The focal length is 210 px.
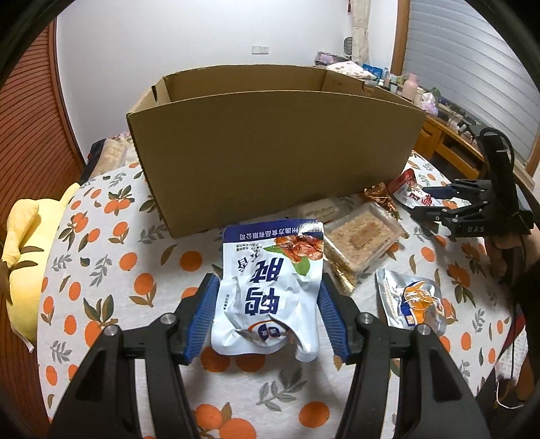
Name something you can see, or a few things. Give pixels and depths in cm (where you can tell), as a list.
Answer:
- blue-and-white snack pouch (273, 250): 12.3 cm
- orange-print tablecloth (111, 270): 15.2 cm
- red pouch (408, 189): 23.5 cm
- yellow plush (20, 257)
- open cardboard box (270, 169): 16.2 cm

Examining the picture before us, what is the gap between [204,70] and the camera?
25.1cm

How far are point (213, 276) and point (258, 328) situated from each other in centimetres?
3.8

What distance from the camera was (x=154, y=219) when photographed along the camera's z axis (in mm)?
198

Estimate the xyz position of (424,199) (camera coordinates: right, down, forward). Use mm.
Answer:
(212, -34, 224)

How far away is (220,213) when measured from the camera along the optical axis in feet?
0.591

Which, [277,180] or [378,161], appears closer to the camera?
[277,180]

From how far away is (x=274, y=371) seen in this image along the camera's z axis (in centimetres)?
11.2

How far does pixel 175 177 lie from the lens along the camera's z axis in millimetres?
136

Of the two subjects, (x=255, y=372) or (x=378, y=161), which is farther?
(x=378, y=161)

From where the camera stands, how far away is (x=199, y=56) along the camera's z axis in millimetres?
1296

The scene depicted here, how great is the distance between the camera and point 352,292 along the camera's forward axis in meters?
0.154

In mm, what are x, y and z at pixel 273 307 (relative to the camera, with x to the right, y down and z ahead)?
(3, 42, 100)

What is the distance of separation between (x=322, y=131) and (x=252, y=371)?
183 millimetres

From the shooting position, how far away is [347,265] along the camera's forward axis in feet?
0.492

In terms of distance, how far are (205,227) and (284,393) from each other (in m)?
0.153

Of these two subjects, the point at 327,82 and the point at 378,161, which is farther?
the point at 327,82

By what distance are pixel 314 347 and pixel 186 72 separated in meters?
0.368
